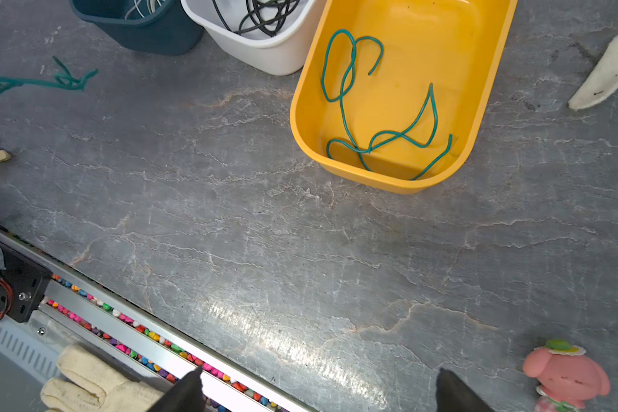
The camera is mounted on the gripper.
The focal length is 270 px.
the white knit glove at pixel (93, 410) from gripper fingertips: 37 centimetres.
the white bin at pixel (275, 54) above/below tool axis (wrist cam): 12 centimetres up.
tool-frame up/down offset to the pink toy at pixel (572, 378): 10 centimetres down.
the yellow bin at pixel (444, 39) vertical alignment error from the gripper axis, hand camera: 13 centimetres up.
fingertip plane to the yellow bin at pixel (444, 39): 29 centimetres.
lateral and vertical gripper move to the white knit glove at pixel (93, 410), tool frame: 26 centimetres to the left, 23 centimetres down.
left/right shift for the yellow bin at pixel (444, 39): 14 centimetres to the right.
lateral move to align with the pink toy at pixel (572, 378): 20 centimetres to the right.
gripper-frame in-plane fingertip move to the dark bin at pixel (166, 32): 18 centimetres to the left, 14 centimetres up.
